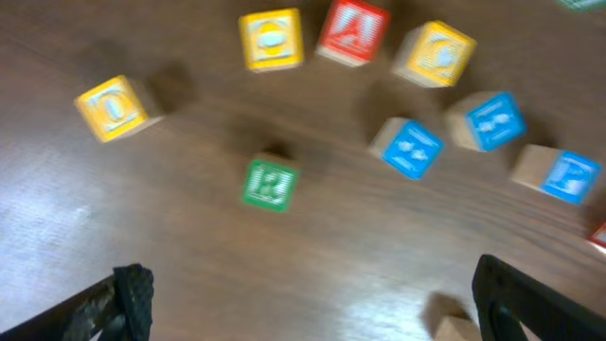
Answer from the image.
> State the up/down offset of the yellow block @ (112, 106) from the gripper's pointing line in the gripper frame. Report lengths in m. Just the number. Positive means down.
-0.026
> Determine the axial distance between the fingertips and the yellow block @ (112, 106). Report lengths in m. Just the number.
0.113
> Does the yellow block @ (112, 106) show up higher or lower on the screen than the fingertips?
higher
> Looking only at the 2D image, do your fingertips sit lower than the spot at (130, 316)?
no
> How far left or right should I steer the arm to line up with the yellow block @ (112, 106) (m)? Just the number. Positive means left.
0.116
